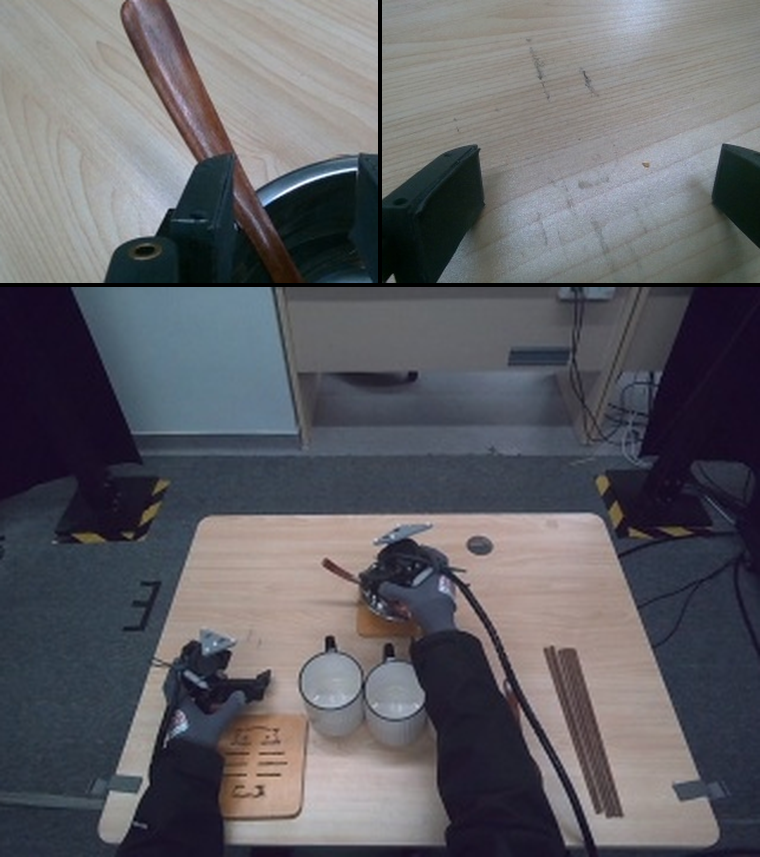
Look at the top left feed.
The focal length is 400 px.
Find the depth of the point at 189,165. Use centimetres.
About 19.9 centimetres.
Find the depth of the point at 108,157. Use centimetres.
About 21.3 centimetres.
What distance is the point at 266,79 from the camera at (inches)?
About 8.8 inches.
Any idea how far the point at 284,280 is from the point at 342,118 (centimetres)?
About 12.3 centimetres.
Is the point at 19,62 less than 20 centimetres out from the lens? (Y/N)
N.
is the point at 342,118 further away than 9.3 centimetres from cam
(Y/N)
Y.
